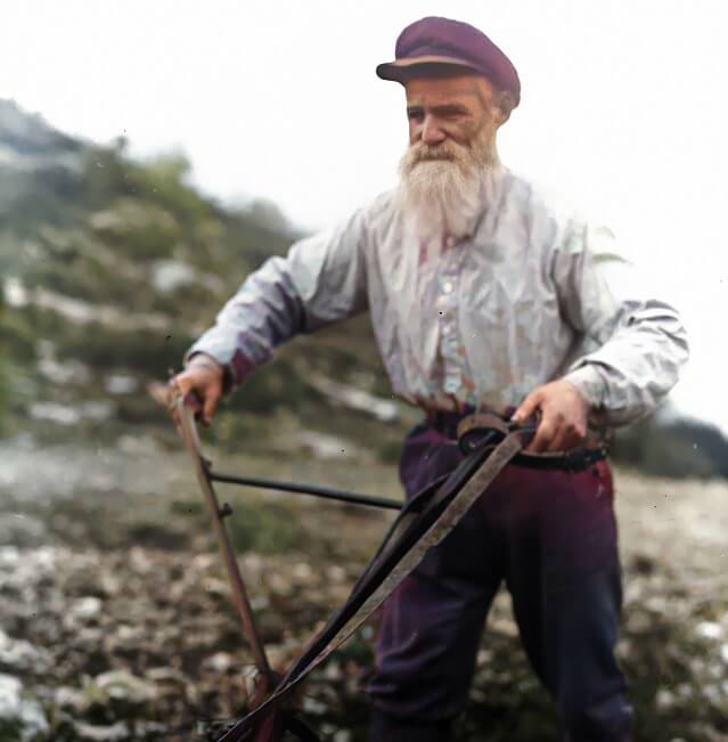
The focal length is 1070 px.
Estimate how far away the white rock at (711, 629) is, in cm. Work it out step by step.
Edge pixels: (695, 628), (724, 633)
Physical size ≈ 10.8 cm
Size in the image = sqrt((724 - 695)^2 + (633 - 628)^2) = 29 px
Depth = focal length * physical size / size in the image = 1070 * 10.8 / 29 = 398.5 cm
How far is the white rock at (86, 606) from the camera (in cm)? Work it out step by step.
Edge pixels: (71, 608), (101, 608)
Physical size ≈ 11.9 cm
Size in the image = 101 - 71 = 30 px
Depth = focal length * physical size / size in the image = 1070 * 11.9 / 30 = 424.4 cm
